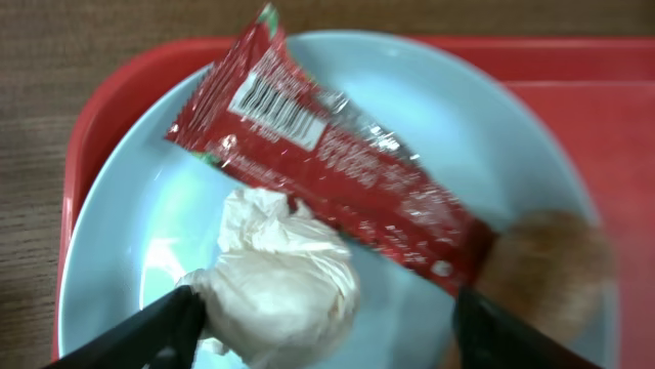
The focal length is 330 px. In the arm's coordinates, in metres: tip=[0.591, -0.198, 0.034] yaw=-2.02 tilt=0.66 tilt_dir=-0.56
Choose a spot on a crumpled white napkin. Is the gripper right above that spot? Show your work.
Crumpled white napkin: at (276, 282)
Spot straight below the gripper: (324, 303)
Offset right in the image: about -0.014 m
Offset up in the image: about 0.006 m
Image right, in the arm's axes = (cos(yaw), sin(yaw)) = (cos(-2.02), sin(-2.02)) = (-0.434, -0.901)
Image up, in the arm's axes = (-sin(yaw), cos(yaw)) = (0.901, -0.434)
Move = offset right * image right + offset up * image up = -0.014 * (-0.434, -0.901) + 0.006 * (0.901, -0.434) = (0.011, 0.010) m
New position = tip + move = (0.591, -0.198) + (0.011, 0.010) = (0.602, -0.188) m
Length of the move = sqrt(0.011^2 + 0.010^2) = 0.015 m
Lined up (within 0.02 m)? 0.015 < 0.02, so yes
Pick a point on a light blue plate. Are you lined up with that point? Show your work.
Light blue plate: at (134, 205)
Spot straight below the gripper: (324, 303)
Offset right in the image: about -0.068 m
Offset up in the image: about 0.030 m
Image right, in the arm's axes = (cos(yaw), sin(yaw)) = (cos(-2.02), sin(-2.02)) = (-0.434, -0.901)
Image up, in the arm's axes = (-sin(yaw), cos(yaw)) = (0.901, -0.434)
Move = offset right * image right + offset up * image up = -0.068 * (-0.434, -0.901) + 0.030 * (0.901, -0.434) = (0.057, 0.048) m
New position = tip + move = (0.591, -0.198) + (0.057, 0.048) = (0.648, -0.150) m
Length of the move = sqrt(0.057^2 + 0.048^2) = 0.075 m
Lined up (within 0.02 m)? 0.075 >= 0.02, so no
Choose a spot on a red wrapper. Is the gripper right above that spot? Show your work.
Red wrapper: at (328, 163)
Spot straight below the gripper: (324, 303)
Offset right in the image: about 0.001 m
Offset up in the image: about 0.044 m
Image right, in the arm's axes = (cos(yaw), sin(yaw)) = (cos(-2.02), sin(-2.02)) = (-0.434, -0.901)
Image up, in the arm's axes = (-sin(yaw), cos(yaw)) = (0.901, -0.434)
Move = offset right * image right + offset up * image up = 0.001 * (-0.434, -0.901) + 0.044 * (0.901, -0.434) = (0.039, -0.020) m
New position = tip + move = (0.591, -0.198) + (0.039, -0.020) = (0.630, -0.218) m
Length of the move = sqrt(0.039^2 + (-0.020)^2) = 0.044 m
Lined up (within 0.02 m)? 0.044 >= 0.02, so no
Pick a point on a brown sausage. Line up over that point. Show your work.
Brown sausage: at (549, 272)
Spot straight below the gripper: (324, 303)
Offset right in the image: about 0.070 m
Offset up in the image: about 0.008 m
Image right, in the arm's axes = (cos(yaw), sin(yaw)) = (cos(-2.02), sin(-2.02)) = (-0.434, -0.901)
Image up, in the arm's axes = (-sin(yaw), cos(yaw)) = (0.901, -0.434)
Move = offset right * image right + offset up * image up = 0.070 * (-0.434, -0.901) + 0.008 * (0.901, -0.434) = (-0.023, -0.067) m
New position = tip + move = (0.591, -0.198) + (-0.023, -0.067) = (0.568, -0.265) m
Length of the move = sqrt((-0.023)^2 + (-0.067)^2) = 0.071 m
Already lined up (within 0.02 m)? 0.071 >= 0.02, so no
